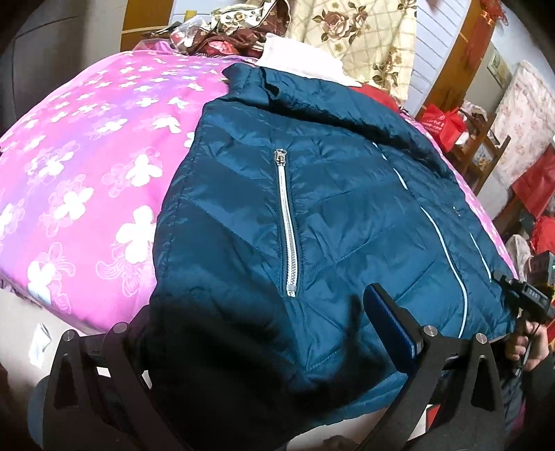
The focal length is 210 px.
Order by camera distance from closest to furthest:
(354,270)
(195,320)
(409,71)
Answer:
(195,320)
(354,270)
(409,71)

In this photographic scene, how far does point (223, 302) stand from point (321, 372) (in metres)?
0.07

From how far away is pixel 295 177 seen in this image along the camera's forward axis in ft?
0.61

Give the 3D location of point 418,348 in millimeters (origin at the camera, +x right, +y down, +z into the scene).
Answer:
(53, 45, 57)

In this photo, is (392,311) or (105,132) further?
(105,132)

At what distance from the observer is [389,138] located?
12.38 inches

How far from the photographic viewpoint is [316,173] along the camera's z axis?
19.6cm

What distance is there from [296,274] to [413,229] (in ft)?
0.44

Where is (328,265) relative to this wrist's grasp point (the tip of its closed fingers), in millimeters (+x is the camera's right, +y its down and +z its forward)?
(35, -10, 3)

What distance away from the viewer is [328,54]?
81.0 centimetres

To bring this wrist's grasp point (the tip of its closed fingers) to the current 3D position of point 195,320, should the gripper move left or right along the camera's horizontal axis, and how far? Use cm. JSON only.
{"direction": "left", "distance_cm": 3.3}

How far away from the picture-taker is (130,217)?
130 millimetres

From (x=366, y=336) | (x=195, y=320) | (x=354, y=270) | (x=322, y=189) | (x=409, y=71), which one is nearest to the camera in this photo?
(x=195, y=320)

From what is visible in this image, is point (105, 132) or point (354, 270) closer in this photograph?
point (354, 270)

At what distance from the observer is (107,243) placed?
4.45 inches

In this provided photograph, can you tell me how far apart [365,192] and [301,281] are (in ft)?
0.39

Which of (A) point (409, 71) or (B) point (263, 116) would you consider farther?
(A) point (409, 71)

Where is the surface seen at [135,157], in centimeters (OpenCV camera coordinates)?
(-13.7, -6.9, 16.9)

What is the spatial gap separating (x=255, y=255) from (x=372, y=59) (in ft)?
4.49

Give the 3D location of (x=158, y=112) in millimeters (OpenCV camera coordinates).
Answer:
(-162, -159, 234)

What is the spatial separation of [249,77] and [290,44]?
73.2 centimetres

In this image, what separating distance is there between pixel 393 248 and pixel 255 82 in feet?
1.02

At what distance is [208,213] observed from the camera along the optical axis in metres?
0.12

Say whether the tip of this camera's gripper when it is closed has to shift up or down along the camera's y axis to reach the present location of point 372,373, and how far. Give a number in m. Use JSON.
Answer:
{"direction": "down", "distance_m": 0.049}

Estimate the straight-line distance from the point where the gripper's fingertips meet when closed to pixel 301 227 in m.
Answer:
0.04

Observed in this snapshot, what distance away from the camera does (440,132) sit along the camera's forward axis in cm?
97.6

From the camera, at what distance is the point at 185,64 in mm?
469
